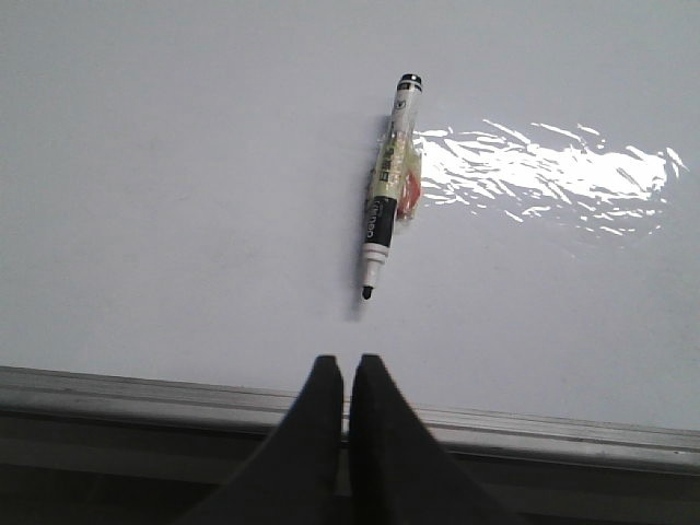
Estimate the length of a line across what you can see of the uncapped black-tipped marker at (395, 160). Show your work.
Actual size ≈ 12.6 cm
Opposite edges: (362, 281), (419, 76)
Size in the image = √((419 − 362)² + (281 − 76)²) = 213 px
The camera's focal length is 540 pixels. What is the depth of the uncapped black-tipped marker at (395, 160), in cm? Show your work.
Depth = focal length × actual size / size in the image = 540 × 12.6 / 213 = 31.9 cm
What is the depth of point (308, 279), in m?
0.305
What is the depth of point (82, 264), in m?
0.300
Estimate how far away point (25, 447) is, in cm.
28.3
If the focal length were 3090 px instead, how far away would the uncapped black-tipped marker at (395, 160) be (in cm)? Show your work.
Depth = focal length × actual size / size in the image = 3090 × 12.6 / 213 = 182.8 cm
